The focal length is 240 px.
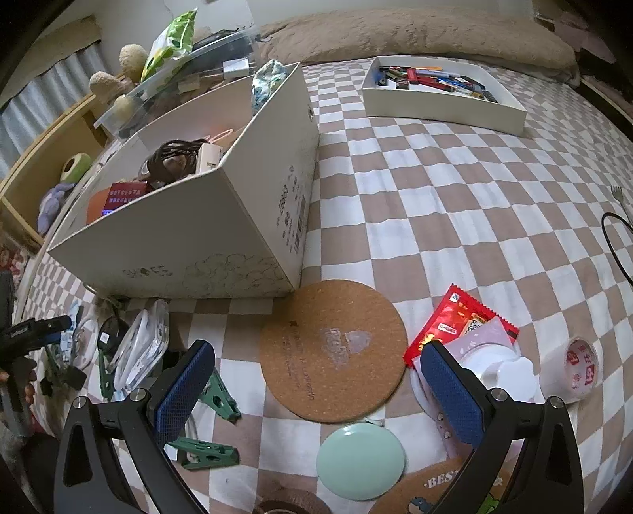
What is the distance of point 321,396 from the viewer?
13.2 centimetres

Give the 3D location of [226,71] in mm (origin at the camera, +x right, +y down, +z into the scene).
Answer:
(-160, -349, 294)

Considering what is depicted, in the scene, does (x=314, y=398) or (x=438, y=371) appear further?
(x=314, y=398)

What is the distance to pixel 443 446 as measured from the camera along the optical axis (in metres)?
0.10

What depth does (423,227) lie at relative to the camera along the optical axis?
18.8 cm

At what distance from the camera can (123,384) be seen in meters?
0.13

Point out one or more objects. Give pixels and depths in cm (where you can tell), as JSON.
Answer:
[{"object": "tape roll", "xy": [578, 367]}, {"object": "white ring", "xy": [139, 351]}, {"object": "red snack packet", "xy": [459, 324], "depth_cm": 13.5}, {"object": "mint disc", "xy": [360, 462], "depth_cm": 10.2}, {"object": "large white cardboard box", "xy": [222, 222], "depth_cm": 11.4}, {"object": "round cork mat", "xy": [331, 351], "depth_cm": 14.6}]

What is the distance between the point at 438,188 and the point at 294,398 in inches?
8.69

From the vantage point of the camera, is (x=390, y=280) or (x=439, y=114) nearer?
(x=390, y=280)

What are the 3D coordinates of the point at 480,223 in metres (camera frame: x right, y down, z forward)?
(0.142, -0.043, 0.177)

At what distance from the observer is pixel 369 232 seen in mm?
197

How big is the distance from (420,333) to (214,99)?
371mm

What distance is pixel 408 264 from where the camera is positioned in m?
0.17

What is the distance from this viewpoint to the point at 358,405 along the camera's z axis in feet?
0.41

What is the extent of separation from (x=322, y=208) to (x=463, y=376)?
0.609 feet

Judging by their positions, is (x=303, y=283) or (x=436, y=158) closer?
(x=303, y=283)

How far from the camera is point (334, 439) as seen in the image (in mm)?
113

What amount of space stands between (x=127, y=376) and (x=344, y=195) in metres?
0.25
